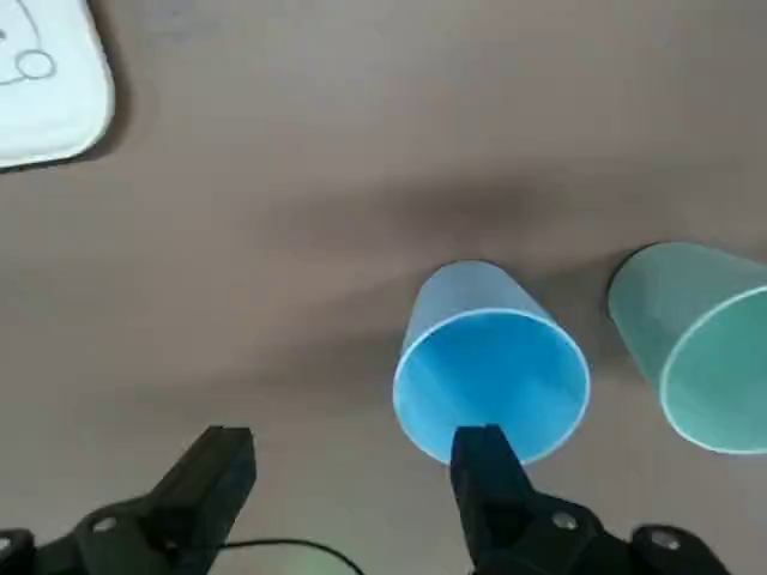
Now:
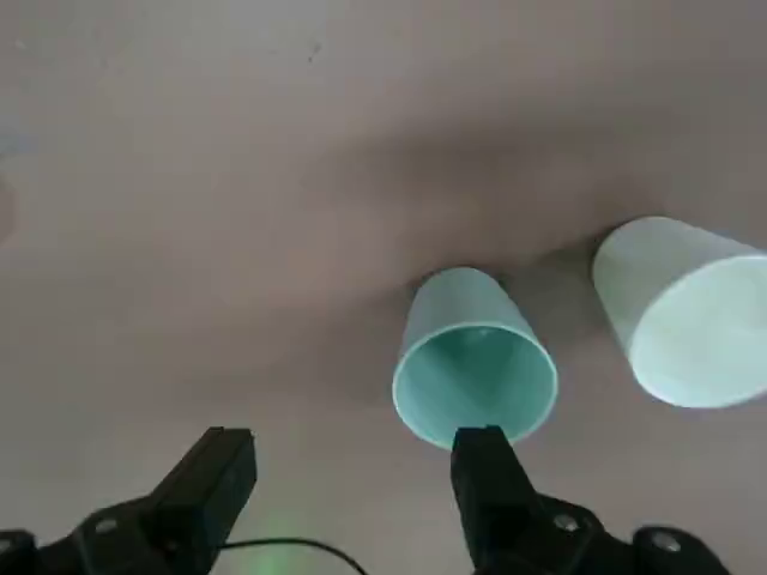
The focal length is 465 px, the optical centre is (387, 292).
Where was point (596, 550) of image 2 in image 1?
on the gripper
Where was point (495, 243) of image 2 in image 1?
[721, 219]
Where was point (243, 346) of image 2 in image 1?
[390, 315]
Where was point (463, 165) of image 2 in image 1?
[713, 120]
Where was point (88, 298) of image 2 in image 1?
[215, 235]
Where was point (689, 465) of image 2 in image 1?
out of view
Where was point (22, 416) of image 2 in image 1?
[88, 378]
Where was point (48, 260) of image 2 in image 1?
[180, 181]
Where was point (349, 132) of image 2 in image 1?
[595, 63]
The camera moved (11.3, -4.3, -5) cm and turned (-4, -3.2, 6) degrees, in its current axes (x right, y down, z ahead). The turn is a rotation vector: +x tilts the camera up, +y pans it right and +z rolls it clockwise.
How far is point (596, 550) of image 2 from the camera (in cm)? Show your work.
Match in image 1: it moves with the camera, so can't triangulate
Depth ≈ 8.6 cm
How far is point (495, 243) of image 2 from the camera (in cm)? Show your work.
Match in image 1: (721, 219)
Lens distortion: small
Corrected for the turn = (721, 219) rotated by (4, 3.2, -6) degrees = (756, 143)
Parallax in x = 756 − 495 = 261 px
Pixels from centre = 756 − 387 = 369 px
Depth = (focal length × move right − pixels from centre × move ahead) ÷ parallax = (465 × 11.3 − 369 × (-5)) ÷ 261 = (5254.5 − (-1845)) ÷ 261 = 7099.5 ÷ 261 = 27.2 cm
